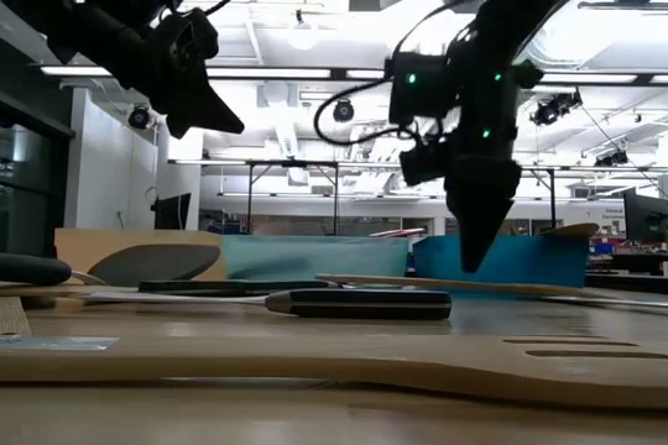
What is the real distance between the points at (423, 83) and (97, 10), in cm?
34.7
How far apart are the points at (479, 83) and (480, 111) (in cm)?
3.0
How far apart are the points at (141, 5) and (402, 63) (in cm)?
29.0
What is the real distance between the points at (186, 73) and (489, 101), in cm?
30.9
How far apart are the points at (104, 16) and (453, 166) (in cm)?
38.3
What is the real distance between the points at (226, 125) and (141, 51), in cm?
11.6
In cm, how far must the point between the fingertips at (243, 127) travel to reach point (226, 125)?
1.8
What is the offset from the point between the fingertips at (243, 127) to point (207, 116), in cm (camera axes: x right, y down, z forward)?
-3.5, -0.7, -2.1
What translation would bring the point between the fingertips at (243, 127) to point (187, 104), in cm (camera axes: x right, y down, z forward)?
-5.3, -1.8, -3.1
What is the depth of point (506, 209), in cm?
37.3
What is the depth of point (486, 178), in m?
0.334
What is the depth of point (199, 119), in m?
0.454
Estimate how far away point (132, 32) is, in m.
0.424
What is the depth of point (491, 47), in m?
0.410
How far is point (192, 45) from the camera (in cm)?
45.0
